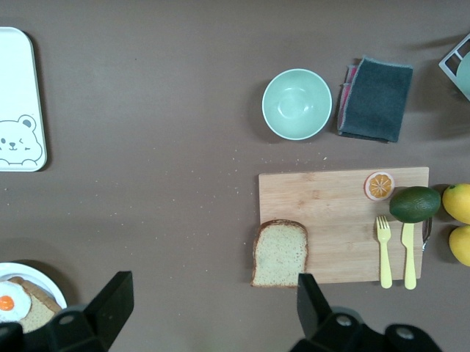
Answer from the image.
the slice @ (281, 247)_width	10.6 cm.
